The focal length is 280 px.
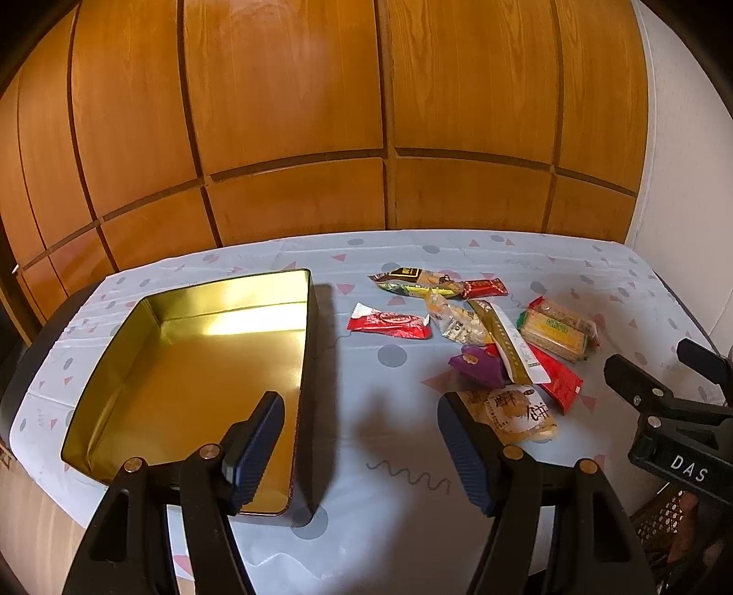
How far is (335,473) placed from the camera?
19.6 cm

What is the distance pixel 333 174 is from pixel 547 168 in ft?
1.52

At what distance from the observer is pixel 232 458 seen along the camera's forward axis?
0.07 metres

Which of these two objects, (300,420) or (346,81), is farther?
(346,81)

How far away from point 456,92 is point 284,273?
0.45 meters

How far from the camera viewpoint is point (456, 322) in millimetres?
288

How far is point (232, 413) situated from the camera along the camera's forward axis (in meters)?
0.24

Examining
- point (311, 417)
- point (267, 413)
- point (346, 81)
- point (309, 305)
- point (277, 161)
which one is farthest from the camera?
point (277, 161)

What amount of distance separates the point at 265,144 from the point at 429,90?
0.32 meters

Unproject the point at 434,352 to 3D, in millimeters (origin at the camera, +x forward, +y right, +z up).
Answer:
(289, 78, -35)

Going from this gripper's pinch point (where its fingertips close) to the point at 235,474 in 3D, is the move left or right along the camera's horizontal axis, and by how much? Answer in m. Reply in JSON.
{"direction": "left", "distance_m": 0.035}

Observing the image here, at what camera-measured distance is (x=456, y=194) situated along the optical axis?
19.96 inches

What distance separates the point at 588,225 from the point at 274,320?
0.77 meters

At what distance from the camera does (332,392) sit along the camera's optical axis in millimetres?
257

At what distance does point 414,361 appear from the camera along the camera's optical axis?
282 mm

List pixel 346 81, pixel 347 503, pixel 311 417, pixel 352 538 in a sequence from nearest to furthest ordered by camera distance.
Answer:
pixel 352 538 < pixel 347 503 < pixel 311 417 < pixel 346 81

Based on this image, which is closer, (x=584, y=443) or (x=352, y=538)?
(x=352, y=538)

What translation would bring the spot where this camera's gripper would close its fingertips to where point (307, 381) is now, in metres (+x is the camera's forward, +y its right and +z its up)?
(0.092, -0.043, -0.016)

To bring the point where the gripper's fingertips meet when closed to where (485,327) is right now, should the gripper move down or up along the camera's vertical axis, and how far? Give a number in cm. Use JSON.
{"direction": "up", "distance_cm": 2.6}

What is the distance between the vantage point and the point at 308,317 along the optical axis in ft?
0.86

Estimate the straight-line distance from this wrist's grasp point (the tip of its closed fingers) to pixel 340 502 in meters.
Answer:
0.11

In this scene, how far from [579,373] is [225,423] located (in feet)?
1.25

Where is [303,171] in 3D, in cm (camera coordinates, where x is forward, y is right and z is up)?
(47.0, -10.8, 27.9)

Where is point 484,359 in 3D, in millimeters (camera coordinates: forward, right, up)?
(235, 112, -36)

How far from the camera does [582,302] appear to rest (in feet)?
1.13

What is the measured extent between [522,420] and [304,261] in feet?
1.25

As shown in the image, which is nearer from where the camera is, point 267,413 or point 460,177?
point 267,413
